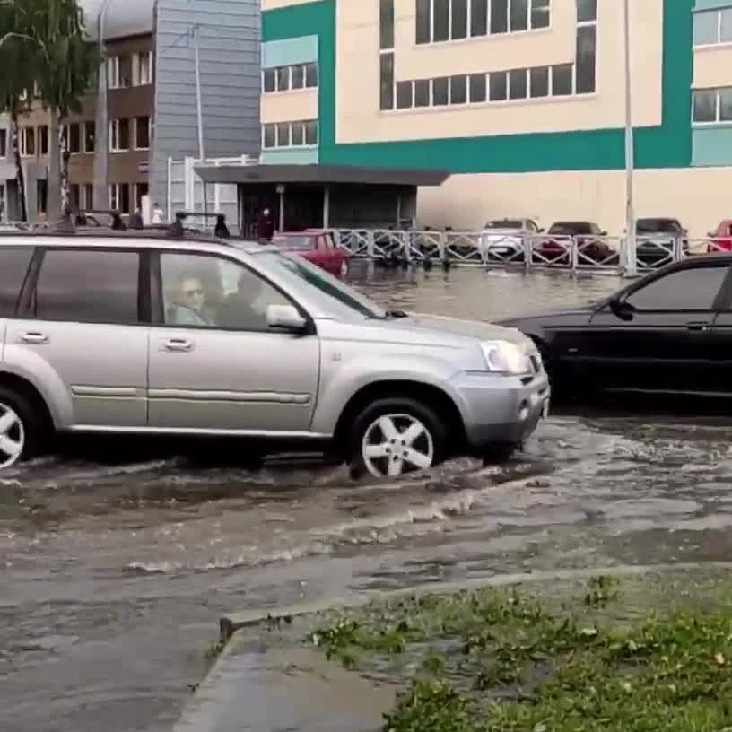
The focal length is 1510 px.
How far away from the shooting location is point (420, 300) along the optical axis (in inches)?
1237

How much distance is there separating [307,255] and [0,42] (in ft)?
114

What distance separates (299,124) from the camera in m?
69.6

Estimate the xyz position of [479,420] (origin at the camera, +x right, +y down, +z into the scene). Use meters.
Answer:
(0.75, 0.36, 10.05)

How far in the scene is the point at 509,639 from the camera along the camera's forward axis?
230 inches

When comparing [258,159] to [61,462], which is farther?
[258,159]

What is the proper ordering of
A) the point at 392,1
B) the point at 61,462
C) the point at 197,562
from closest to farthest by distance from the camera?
the point at 197,562 → the point at 61,462 → the point at 392,1

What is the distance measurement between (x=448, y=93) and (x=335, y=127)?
752cm

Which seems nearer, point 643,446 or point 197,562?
point 197,562

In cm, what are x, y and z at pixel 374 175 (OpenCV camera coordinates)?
(32, -719, 5694)

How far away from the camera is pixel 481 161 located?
5987 cm

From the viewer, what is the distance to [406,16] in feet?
208

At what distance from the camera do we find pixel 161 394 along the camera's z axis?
10.2 m

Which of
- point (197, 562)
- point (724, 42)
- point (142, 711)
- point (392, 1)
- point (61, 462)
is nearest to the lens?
point (142, 711)

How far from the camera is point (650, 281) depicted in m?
13.4

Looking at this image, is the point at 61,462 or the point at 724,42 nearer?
the point at 61,462

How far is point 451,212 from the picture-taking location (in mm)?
61798

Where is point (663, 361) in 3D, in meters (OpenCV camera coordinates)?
(2.57, -0.04, 13.04)

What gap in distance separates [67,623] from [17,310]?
13.2 ft

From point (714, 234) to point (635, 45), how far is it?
34.2 feet

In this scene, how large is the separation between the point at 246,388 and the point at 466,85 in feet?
170

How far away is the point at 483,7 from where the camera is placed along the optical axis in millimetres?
59651

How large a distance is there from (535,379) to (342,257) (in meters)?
26.5
